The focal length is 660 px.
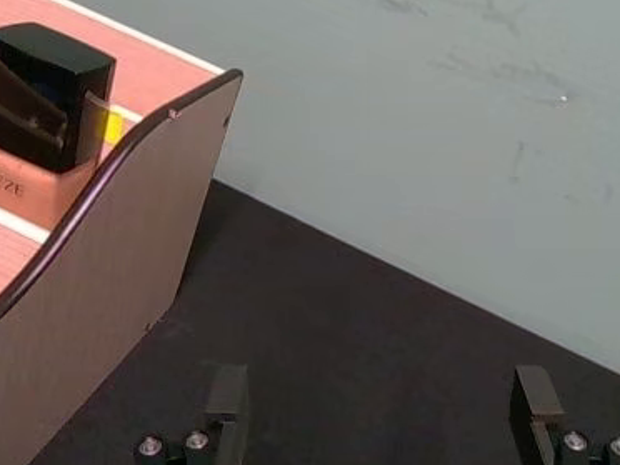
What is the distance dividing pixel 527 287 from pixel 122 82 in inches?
12.05

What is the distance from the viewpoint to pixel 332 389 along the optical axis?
0.35m

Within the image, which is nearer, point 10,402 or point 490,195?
point 10,402

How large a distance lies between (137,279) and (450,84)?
239mm

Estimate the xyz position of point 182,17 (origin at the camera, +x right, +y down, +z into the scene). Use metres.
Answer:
(-0.089, -0.152, 0.457)

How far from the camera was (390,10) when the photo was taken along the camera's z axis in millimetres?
408

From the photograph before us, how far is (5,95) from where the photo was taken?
22.7 cm

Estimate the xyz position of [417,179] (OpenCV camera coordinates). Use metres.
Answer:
(0.075, -0.037, 0.451)

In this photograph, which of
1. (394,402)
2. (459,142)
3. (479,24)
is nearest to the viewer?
(394,402)

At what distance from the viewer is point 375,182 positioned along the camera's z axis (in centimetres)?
46.2

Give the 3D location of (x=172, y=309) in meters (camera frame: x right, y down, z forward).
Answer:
(-0.073, 0.040, 0.361)

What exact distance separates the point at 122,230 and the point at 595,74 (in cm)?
29.7

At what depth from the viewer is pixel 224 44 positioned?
455mm

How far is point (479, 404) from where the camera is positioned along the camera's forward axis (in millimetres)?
374

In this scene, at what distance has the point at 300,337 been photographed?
37.3 cm

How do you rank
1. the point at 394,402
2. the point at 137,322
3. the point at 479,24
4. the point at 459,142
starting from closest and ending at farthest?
the point at 137,322, the point at 394,402, the point at 479,24, the point at 459,142

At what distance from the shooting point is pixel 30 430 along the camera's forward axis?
250mm

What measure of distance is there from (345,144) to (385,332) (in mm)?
137

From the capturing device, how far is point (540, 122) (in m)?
0.41

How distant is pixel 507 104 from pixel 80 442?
1.001 feet

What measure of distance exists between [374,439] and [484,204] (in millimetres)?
189

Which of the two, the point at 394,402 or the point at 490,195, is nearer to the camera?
the point at 394,402

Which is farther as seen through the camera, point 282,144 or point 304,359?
point 282,144
